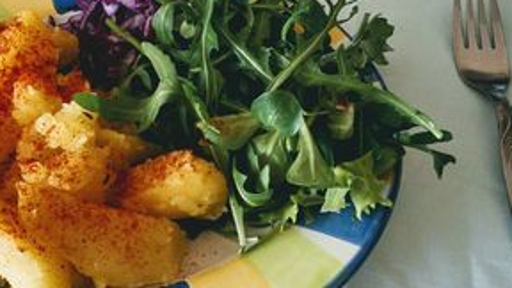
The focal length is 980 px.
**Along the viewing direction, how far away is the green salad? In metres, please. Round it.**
0.46 metres.

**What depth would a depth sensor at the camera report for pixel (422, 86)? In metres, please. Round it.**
0.53 metres.

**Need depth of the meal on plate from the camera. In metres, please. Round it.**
0.45 metres.

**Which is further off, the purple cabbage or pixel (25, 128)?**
The purple cabbage.

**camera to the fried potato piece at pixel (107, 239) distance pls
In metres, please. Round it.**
0.40 metres.

